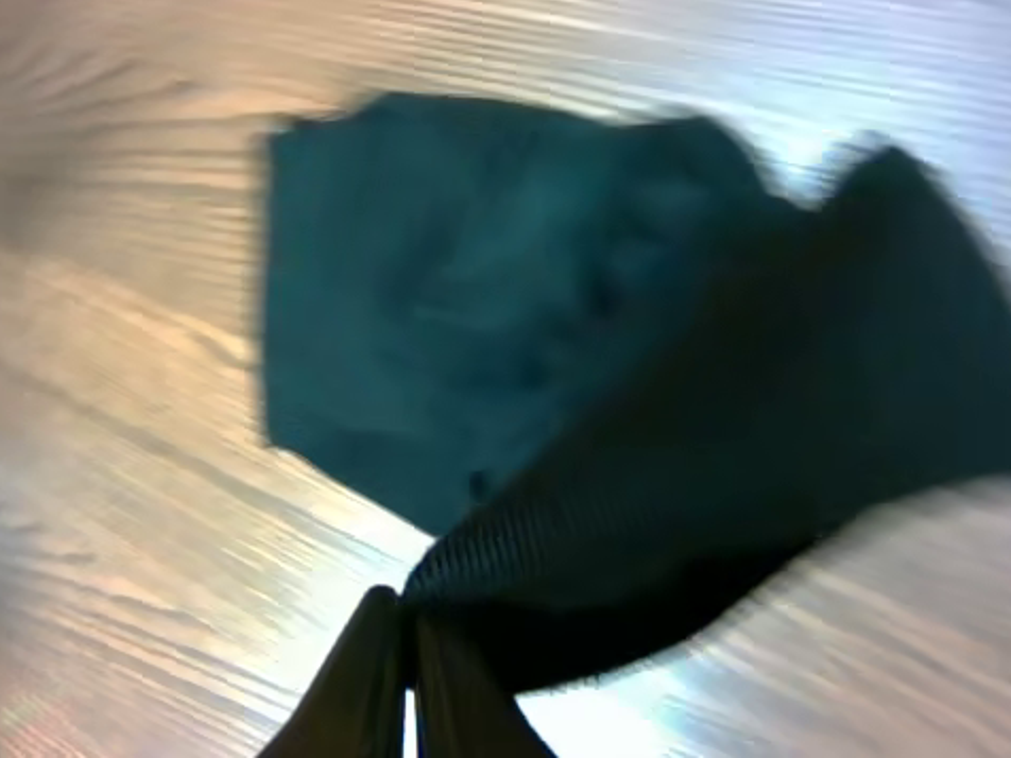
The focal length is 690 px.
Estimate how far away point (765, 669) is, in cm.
27.0
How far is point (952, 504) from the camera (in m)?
0.240
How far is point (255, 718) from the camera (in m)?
0.379
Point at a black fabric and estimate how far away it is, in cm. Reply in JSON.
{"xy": [629, 366], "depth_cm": 27.6}
